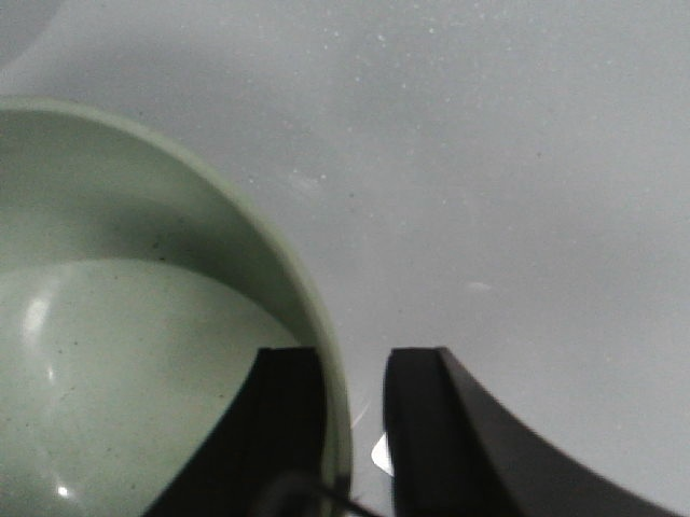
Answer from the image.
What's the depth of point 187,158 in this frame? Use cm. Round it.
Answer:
15 cm
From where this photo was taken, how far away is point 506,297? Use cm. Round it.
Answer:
15 cm
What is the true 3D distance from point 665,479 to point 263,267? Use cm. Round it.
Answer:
13 cm
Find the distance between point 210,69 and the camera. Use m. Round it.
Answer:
0.16 m
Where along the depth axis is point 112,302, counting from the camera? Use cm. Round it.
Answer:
15 cm
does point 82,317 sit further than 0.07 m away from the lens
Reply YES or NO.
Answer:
YES
